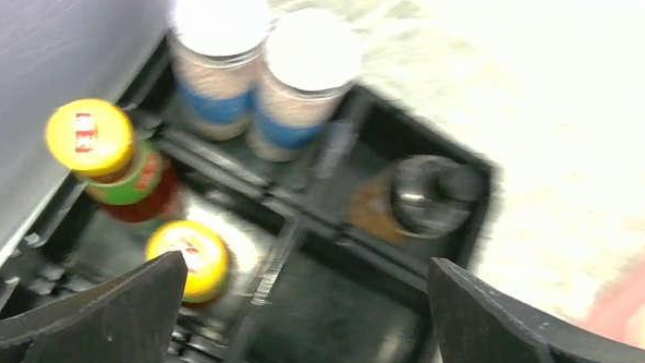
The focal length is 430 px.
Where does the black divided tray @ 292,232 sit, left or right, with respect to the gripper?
Left

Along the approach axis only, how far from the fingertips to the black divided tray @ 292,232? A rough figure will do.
4 in

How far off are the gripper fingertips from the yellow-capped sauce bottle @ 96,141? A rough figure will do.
4 in

